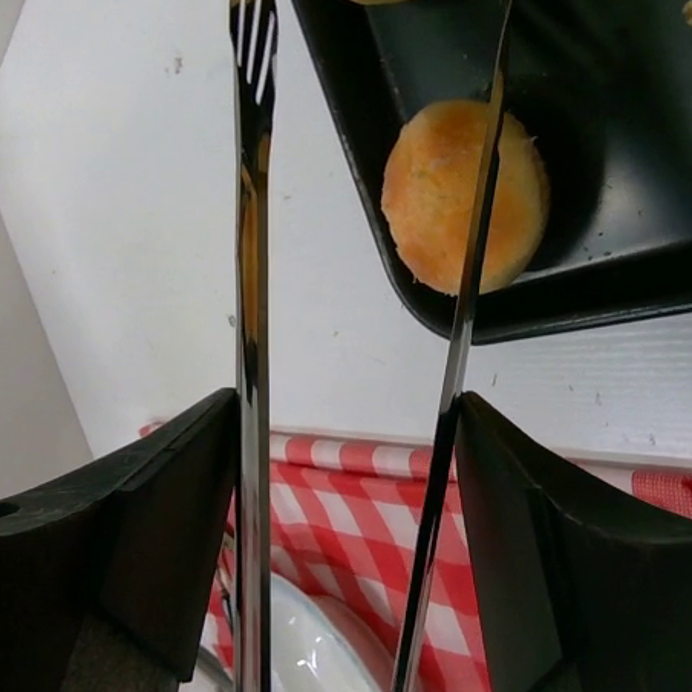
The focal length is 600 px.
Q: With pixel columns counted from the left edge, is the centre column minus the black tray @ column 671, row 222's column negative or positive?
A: negative
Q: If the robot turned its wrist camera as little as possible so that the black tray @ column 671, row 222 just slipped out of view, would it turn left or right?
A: left
